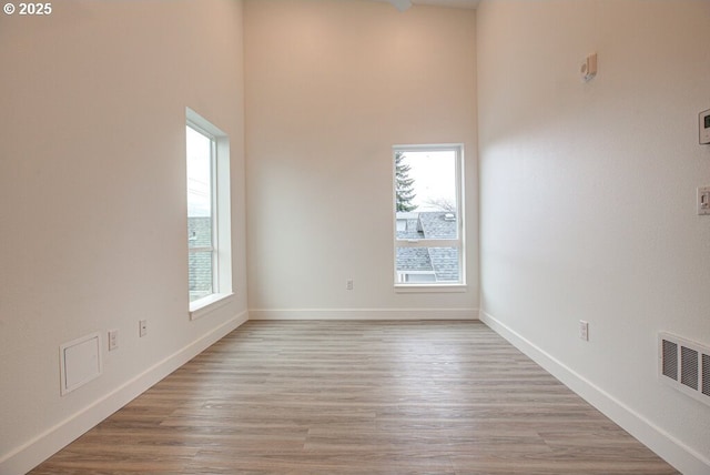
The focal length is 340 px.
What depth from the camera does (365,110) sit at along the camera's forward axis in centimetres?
417

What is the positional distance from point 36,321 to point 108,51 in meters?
1.53

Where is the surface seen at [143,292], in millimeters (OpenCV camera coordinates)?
(-1411, 367, 2297)

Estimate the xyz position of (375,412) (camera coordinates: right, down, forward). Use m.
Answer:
(0.12, 1.00, 1.96)

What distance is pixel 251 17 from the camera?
4160 mm

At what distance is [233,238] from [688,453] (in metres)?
3.76

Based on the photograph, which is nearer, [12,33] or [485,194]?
[12,33]

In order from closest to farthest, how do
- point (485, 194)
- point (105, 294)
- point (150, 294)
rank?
1. point (105, 294)
2. point (150, 294)
3. point (485, 194)

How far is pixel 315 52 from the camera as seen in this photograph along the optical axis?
418 centimetres

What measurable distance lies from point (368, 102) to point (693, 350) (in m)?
3.68

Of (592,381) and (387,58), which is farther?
(387,58)

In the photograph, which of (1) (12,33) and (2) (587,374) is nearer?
(1) (12,33)

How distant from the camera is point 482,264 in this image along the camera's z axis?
13.4ft

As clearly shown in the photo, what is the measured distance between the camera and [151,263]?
238cm

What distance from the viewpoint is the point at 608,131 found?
188cm

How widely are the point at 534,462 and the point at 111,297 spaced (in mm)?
2357

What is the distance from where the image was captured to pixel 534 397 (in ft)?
6.99

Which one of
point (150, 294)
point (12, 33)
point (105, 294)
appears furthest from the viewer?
point (150, 294)

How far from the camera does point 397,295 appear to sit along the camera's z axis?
13.8 feet

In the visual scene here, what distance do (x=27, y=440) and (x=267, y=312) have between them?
2.76 metres

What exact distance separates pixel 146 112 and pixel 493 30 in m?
3.38

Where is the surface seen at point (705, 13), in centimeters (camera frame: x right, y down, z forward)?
(138, -88, 135)

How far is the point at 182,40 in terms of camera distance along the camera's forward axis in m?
2.80
